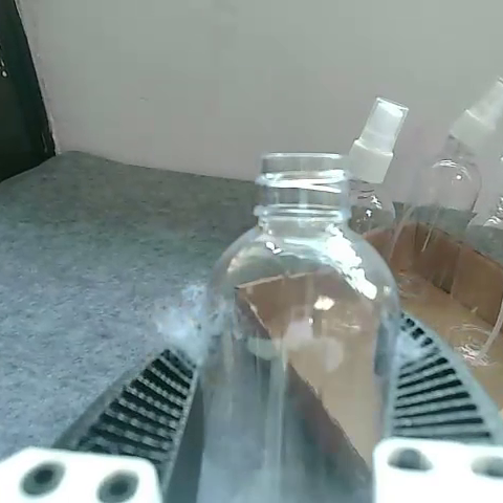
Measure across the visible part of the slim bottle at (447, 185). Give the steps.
Physical size ≈ 13.3 cm
Edges: (410, 295), (476, 103)
Apparent size = √((476 - 410)² + (295 - 103)²) = 203 px
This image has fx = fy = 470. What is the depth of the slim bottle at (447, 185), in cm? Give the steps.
Depth = focal length · physical size / apparent size = 470 · 13.3 / 203 = 30.8 cm
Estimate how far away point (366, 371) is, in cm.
10.3
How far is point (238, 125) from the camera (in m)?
0.484
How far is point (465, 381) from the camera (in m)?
0.094
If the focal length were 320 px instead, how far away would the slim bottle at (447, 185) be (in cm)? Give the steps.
Depth = focal length · physical size / apparent size = 320 · 13.3 / 203 = 21.0 cm
